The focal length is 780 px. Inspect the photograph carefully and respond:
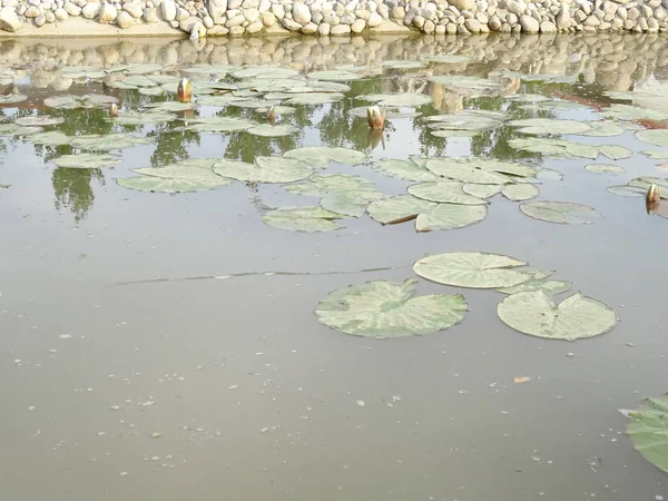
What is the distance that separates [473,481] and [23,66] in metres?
5.67

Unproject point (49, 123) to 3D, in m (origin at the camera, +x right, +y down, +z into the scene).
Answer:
(-1.58, -0.71, 4.33)

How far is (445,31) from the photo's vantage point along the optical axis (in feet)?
29.0

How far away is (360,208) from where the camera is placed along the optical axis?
304 cm

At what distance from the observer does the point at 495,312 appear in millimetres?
2271

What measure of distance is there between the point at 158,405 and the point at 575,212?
6.19 ft

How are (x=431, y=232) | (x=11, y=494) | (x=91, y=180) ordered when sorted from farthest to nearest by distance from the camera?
(x=91, y=180), (x=431, y=232), (x=11, y=494)

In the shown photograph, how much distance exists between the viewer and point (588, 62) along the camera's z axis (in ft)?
23.2

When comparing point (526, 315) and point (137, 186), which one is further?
point (137, 186)

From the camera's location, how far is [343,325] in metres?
2.17

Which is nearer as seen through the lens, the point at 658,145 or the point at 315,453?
the point at 315,453

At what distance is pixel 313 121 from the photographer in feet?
14.5

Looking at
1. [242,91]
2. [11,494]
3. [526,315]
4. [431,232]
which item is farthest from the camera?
[242,91]

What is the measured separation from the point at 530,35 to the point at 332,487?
8.31 meters

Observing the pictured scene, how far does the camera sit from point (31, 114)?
458 centimetres

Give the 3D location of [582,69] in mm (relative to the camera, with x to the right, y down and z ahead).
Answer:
(2118, -1540, 6652)

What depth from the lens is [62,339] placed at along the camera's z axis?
6.91ft

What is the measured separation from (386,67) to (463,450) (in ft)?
16.7

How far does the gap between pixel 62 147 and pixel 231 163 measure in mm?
973

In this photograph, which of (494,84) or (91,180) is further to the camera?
(494,84)

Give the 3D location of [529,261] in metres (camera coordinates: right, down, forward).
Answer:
(0.65, 0.04, 2.60)

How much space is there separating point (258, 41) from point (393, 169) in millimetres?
4850

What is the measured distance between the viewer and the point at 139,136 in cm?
410
